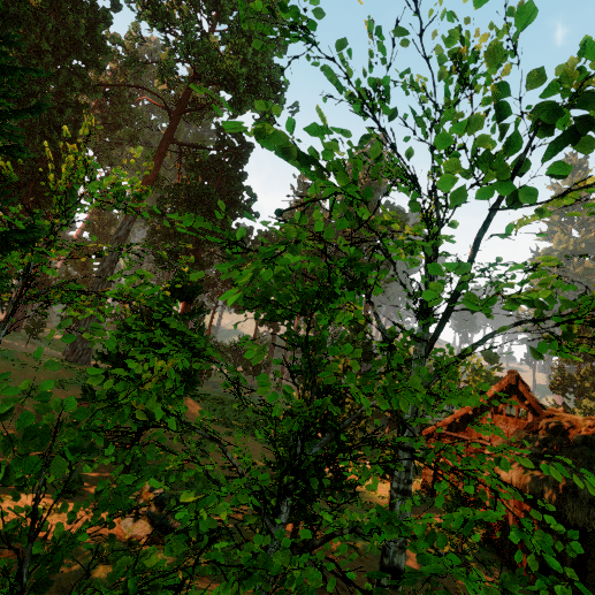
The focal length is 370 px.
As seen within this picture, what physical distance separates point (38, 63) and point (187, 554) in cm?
3696

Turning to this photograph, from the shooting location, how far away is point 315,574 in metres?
3.78

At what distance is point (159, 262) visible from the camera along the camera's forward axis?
34643 millimetres

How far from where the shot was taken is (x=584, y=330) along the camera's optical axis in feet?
171

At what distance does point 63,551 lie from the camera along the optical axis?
2948 mm

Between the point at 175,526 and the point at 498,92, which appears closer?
the point at 498,92

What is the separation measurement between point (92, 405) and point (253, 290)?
2.57 metres

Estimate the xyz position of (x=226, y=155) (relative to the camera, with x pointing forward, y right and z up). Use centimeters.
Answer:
(4208, -819, 1649)

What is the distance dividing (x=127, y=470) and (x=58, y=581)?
8.11 metres

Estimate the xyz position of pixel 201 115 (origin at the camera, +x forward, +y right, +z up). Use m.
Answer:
(43.30, -11.35, 21.84)

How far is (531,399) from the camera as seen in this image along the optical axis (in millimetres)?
20614

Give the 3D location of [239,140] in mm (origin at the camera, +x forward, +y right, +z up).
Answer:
(44397, -6997, 19306)

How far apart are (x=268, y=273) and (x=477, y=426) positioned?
176 inches

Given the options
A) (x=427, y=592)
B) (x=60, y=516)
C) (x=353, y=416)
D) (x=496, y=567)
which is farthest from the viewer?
(x=496, y=567)

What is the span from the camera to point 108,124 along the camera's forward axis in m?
50.7

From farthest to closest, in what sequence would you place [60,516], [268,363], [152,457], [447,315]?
1. [268,363]
2. [60,516]
3. [447,315]
4. [152,457]

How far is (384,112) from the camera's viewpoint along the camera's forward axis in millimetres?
6490

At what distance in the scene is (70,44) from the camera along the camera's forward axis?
30676mm

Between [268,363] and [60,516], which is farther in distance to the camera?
[268,363]

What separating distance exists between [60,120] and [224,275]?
3953 cm

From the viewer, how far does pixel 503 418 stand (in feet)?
70.9

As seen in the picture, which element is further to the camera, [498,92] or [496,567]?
[496,567]

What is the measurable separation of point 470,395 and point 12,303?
14466 mm
